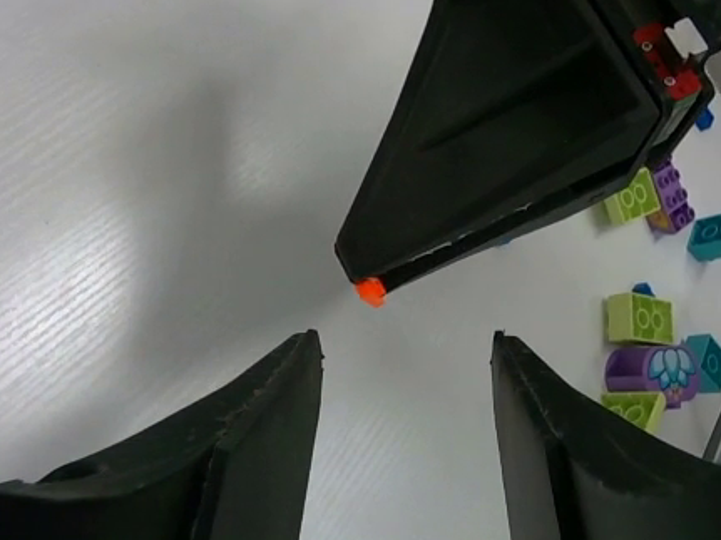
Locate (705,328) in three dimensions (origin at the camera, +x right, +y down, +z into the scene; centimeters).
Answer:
(27.5, 4.7, 49.5)

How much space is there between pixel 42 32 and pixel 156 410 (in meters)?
0.163

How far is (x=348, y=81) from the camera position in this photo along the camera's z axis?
1.180ft

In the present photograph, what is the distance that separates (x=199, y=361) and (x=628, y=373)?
0.272 m

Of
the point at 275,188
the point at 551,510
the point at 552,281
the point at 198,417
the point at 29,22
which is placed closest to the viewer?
the point at 551,510

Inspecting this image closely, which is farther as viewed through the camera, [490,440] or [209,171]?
[490,440]

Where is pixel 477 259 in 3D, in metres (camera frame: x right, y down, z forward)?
(0.070, -0.006, 0.385)

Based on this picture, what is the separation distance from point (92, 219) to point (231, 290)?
6.4 centimetres

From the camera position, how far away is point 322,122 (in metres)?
0.347

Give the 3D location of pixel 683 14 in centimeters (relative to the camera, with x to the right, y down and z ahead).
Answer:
(7.1, -5.6, 13.6)

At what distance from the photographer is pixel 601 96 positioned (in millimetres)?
151

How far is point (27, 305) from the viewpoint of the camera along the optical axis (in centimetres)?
26.4

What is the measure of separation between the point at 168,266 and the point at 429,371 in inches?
5.73

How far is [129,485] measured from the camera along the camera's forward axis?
6.8cm

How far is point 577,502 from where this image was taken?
6.2 centimetres

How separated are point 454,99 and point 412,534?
244 mm

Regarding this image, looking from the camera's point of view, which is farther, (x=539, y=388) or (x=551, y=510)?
(x=539, y=388)

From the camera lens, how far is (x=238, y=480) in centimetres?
9.1

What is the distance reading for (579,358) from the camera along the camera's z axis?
41.6cm

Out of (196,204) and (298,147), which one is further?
(298,147)

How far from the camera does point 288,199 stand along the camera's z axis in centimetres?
32.9

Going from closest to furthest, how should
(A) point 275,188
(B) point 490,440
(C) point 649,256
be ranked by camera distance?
(A) point 275,188, (B) point 490,440, (C) point 649,256

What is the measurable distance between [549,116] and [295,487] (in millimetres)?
103
